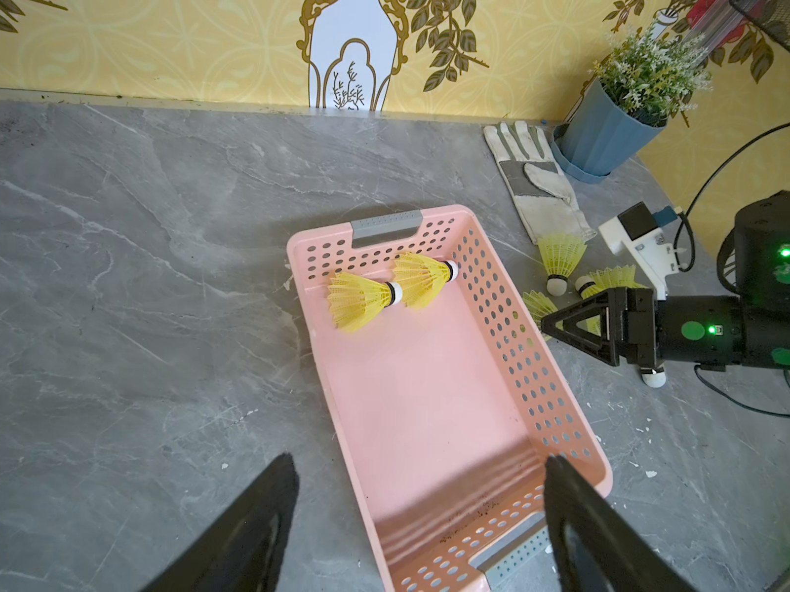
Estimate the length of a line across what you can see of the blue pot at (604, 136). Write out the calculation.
Real size ≈ 11.6 cm
Opposite edges: (571, 118), (628, 158)
Apparent size = sqrt((628 - 571)^2 + (158 - 118)^2) = 70 px
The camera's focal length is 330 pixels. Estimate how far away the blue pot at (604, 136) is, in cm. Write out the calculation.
Distance = focal length * real size / apparent size = 330 * 11.6 / 70 = 54.7 cm
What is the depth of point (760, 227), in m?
0.213
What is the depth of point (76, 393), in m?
0.275
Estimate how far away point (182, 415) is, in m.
0.289
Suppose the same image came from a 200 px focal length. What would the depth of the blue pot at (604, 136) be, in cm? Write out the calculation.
Distance = focal length * real size / apparent size = 200 * 11.6 / 70 = 33.1 cm
